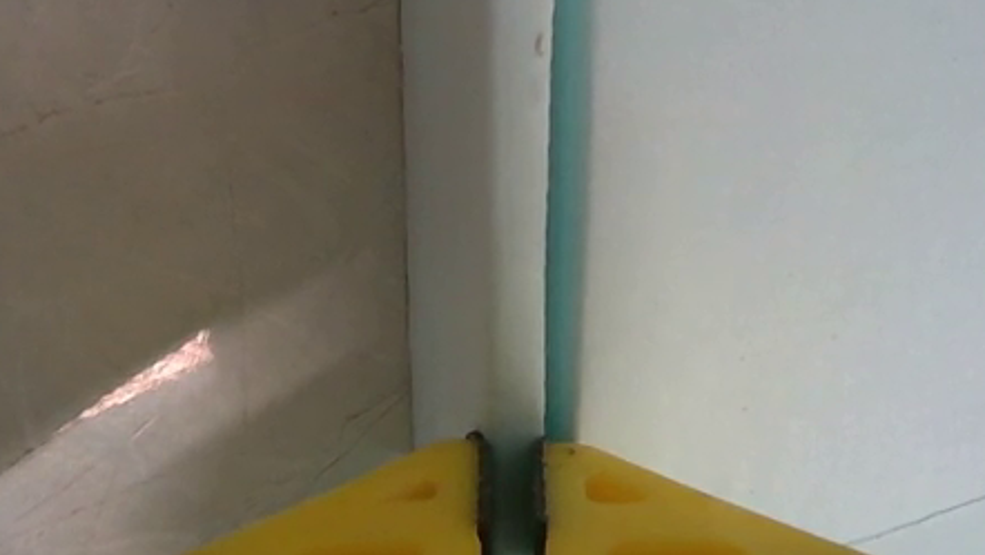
Query: What lateral offset do the fingertips have to make up to be aligned with the paper box near x=876, y=114? (Unit: mm) Just the number. Use signs: + is right.
Result: +43
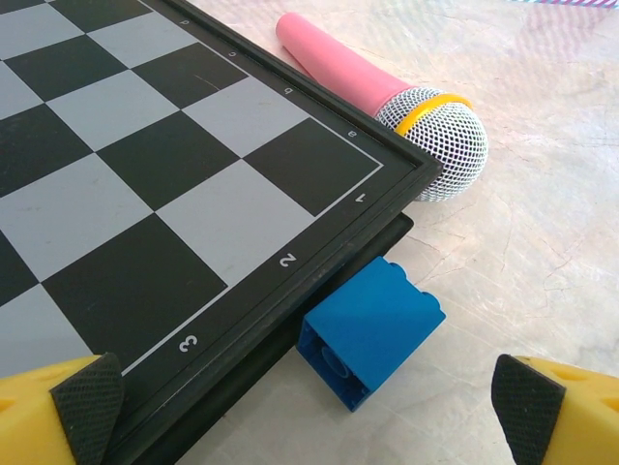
Query: What lateral offset do the fingertips have to make up to be aligned with the pink toy microphone near x=387, y=101? (Unit: mm) Just the number. Use signs: + is right.
Result: +40
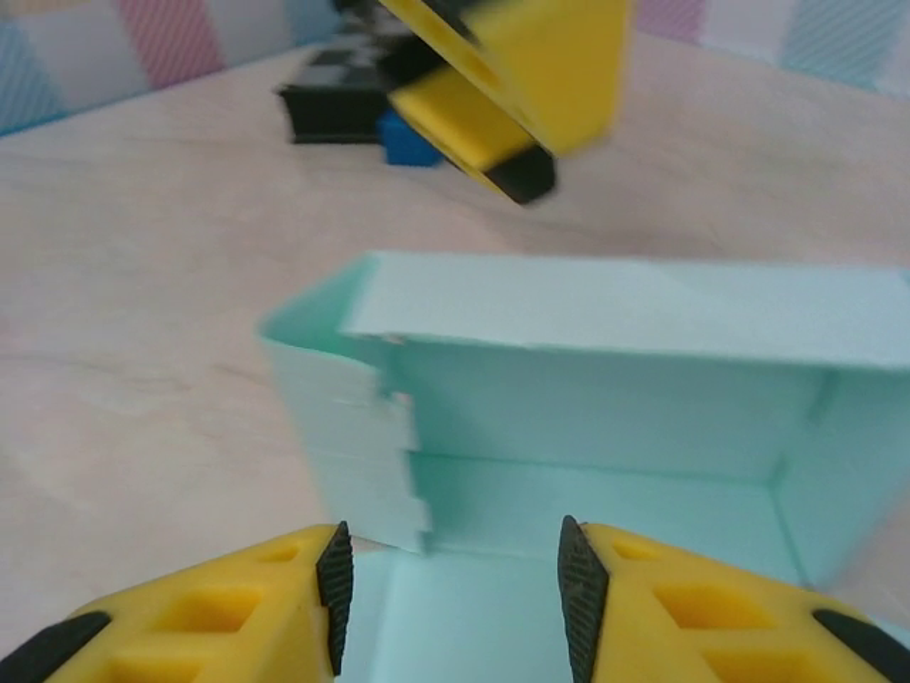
Query: What lateral offset do the fingertips have to make up to be aligned with the box near x=612, y=384? (Unit: mm) Just the number. Positive means right.
Result: +54
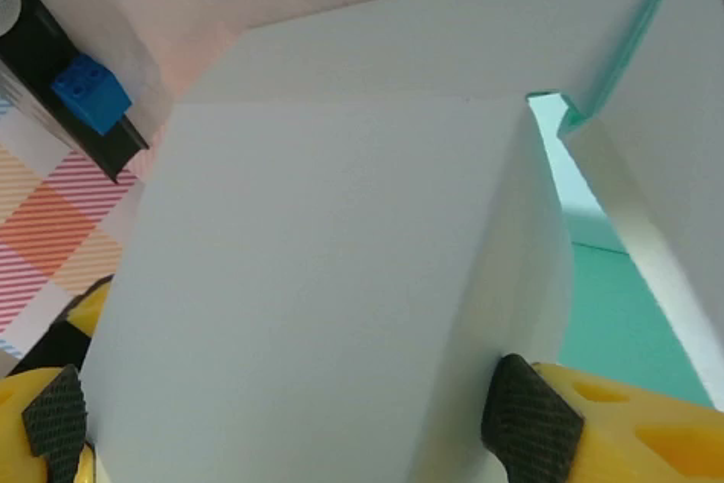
Query: What lateral offset do the fingertips have to make up to be aligned with the small blue cube near x=92, y=89? (Unit: mm) Just the number. Positive means right.
Result: -127
